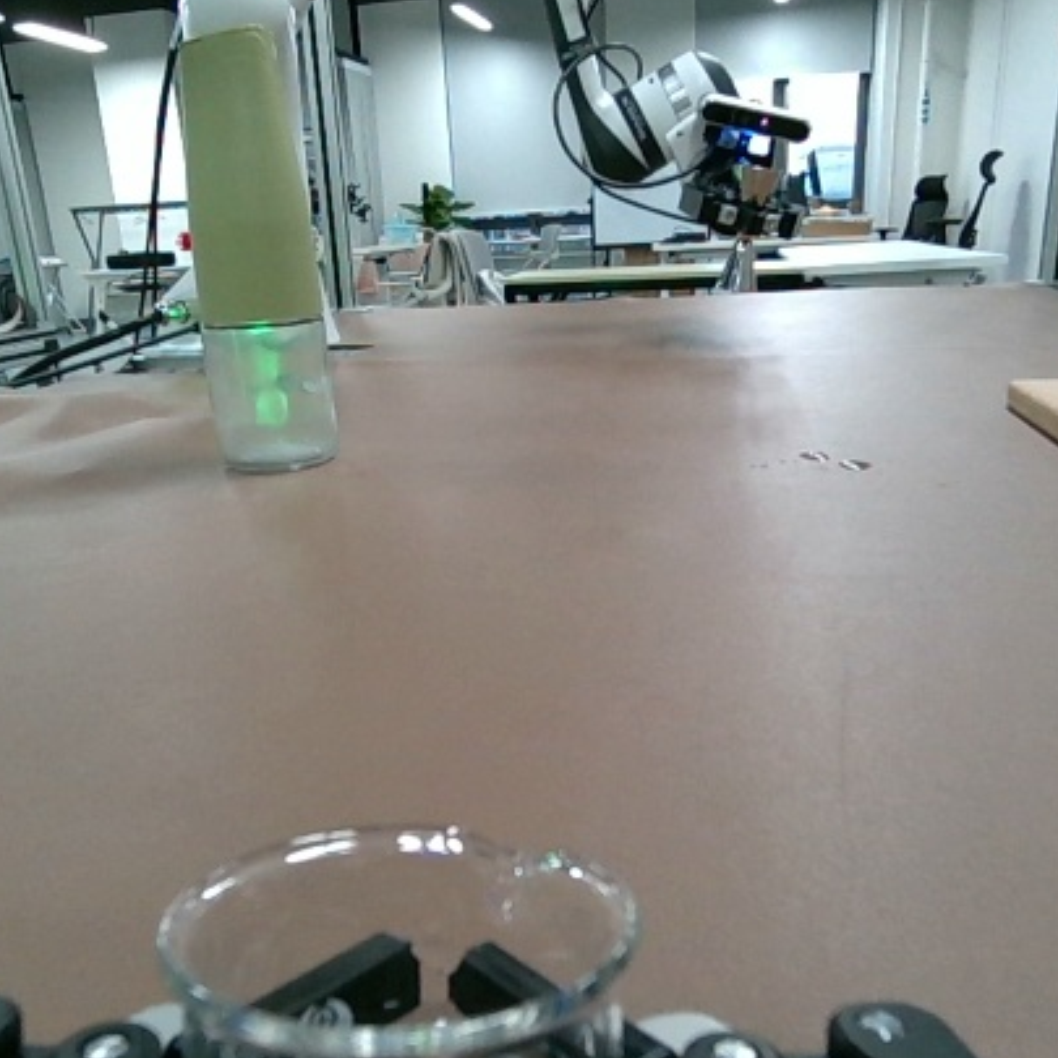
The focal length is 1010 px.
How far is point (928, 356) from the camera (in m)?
0.901
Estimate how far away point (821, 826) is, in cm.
22.2
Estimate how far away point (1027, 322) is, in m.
1.100
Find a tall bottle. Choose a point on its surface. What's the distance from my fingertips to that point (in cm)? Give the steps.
Where the fingertips would meet: at (446, 957), depth ≈ 16.4 cm
Tall bottle: at (236, 77), depth ≈ 53.2 cm
Ahead = object depth - fingertip depth = 53.2 - 16.4 = 36.8 cm
Right of the fingertips ≈ -13.6 cm
Down from the fingertips ≈ -33.2 cm
Total distance = √(ahead² + right² + down²) = √(36.8² + (-13.6)² + (-33.2)²) = 51.4 cm
